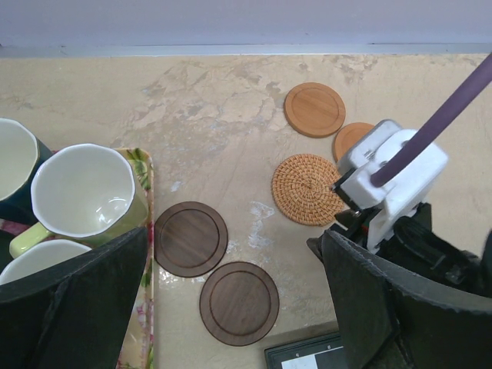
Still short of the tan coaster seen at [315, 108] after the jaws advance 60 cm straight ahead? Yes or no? no
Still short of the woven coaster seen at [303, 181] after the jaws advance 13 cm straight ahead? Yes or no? yes
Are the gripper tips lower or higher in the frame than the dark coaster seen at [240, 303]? higher
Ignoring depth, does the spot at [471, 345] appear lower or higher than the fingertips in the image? lower
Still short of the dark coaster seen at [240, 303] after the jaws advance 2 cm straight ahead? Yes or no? yes
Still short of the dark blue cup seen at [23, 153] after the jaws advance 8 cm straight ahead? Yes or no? yes
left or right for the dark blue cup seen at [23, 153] left
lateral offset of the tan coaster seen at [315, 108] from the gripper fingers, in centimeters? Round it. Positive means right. 10
